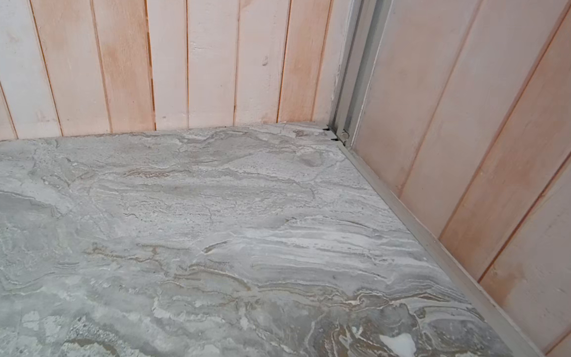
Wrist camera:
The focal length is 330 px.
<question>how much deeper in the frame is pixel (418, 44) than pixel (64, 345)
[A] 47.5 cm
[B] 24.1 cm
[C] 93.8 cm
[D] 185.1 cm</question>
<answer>B</answer>
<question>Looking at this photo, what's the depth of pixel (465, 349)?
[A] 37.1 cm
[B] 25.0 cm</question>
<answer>B</answer>
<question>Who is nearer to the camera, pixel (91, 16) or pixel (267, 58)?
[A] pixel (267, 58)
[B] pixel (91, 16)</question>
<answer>B</answer>
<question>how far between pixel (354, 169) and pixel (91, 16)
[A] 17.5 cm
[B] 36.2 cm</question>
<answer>B</answer>
